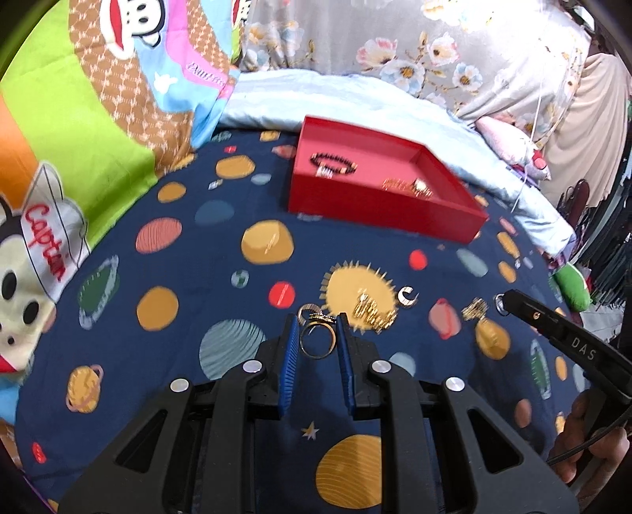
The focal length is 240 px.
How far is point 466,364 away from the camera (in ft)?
0.537

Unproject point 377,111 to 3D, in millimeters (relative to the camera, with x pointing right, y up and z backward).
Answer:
(178, 425, -602)

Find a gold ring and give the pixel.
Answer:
[317,340]

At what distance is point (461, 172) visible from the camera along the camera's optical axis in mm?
439

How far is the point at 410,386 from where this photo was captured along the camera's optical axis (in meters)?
0.062

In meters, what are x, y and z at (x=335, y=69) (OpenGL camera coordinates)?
(0.090, 0.901, -0.910)

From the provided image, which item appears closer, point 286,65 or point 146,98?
point 146,98

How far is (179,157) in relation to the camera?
0.300m

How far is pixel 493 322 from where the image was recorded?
19.8cm

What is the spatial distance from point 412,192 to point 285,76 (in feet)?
2.675

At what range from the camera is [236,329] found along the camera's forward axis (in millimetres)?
153

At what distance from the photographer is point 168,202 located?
0.757ft

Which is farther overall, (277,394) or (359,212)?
(359,212)

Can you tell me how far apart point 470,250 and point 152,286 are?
13.81 inches

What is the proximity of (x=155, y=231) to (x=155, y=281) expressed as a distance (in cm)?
6.2

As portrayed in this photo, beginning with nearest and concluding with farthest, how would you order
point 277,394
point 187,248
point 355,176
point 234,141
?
point 277,394
point 187,248
point 355,176
point 234,141

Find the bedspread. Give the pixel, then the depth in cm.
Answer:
[190, 237], 20.1 cm

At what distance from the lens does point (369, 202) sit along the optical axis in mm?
236

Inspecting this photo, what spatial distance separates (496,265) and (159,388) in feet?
1.256
